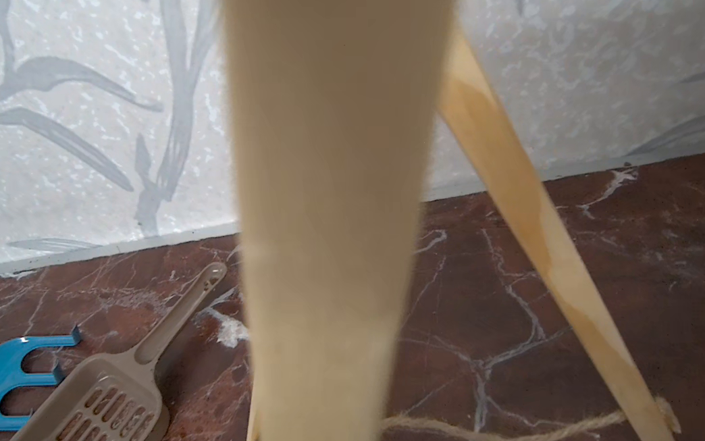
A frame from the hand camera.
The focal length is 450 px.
Does the gap between the lens and the surface at (x=636, y=158) exceed 18 centimeters?

yes

the depth at the surface at (x=587, y=166)? (in centimeters) Answer in a sentence.

The surface at (x=587, y=166) sits about 40.7 centimeters away.

If I'm looking through this camera, how far away is the surface at (x=683, y=243)? (in centimeters) Tell me briefly.

Close to 34.4 centimeters.

Please tell me the depth of the surface at (x=109, y=292) as seen from the camera. (in centimeters) Answer in a sentence.

It's roughly 40.0 centimeters from the lens.

how far away is the surface at (x=455, y=347) from the camera in this shot
(in centimeters) Tell me briefly.

Close to 31.8 centimeters.

Compute the depth of the surface at (x=549, y=433) in camera coordinates. (in centimeters) Tell me briefly.

About 27.6 centimeters.

Camera distance of the surface at (x=642, y=419)? (in centimeters) Tell me briefly.

Looks like 23.4 centimeters.

